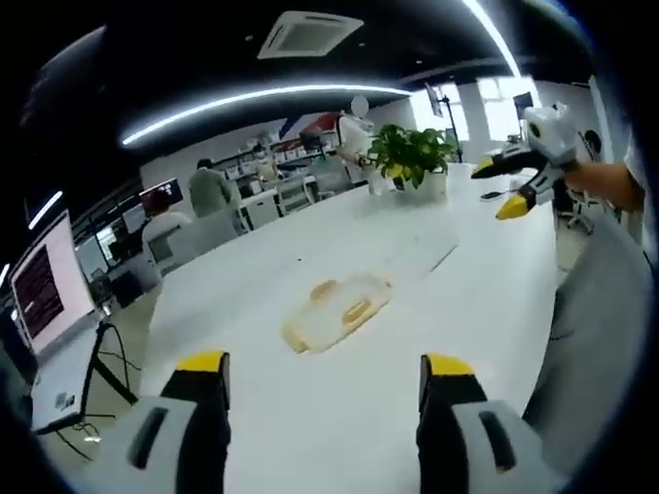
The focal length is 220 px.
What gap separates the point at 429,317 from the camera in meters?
0.294

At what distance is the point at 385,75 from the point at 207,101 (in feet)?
14.018

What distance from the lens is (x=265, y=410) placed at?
0.722 feet

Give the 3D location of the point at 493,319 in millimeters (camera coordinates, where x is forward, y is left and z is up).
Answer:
(237, -245, -94)

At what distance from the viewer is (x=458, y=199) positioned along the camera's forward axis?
28.50 inches

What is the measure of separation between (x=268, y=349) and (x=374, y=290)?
210 millimetres

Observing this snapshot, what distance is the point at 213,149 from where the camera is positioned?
15.571 ft

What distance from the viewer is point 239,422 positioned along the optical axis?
20.4 centimetres

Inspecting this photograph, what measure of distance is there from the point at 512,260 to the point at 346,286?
36.0cm

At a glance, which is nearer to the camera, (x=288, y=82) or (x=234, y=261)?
(x=234, y=261)

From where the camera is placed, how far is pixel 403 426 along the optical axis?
0.163 metres

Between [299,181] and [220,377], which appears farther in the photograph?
[299,181]

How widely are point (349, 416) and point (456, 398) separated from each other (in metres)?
0.184

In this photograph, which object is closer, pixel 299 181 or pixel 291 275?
pixel 291 275

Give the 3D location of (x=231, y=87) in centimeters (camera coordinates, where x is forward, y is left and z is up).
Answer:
(286.8, 176.7, 311.3)

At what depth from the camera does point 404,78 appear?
4.194 m

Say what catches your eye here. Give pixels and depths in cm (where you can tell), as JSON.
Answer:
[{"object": "potted green plant", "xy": [410, 156], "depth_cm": 70.2}, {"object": "clear plastic food container", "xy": [340, 309]}, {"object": "laptop", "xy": [41, 329]}, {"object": "white table", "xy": [257, 401], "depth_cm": 23.4}]

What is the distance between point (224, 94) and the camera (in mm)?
2963
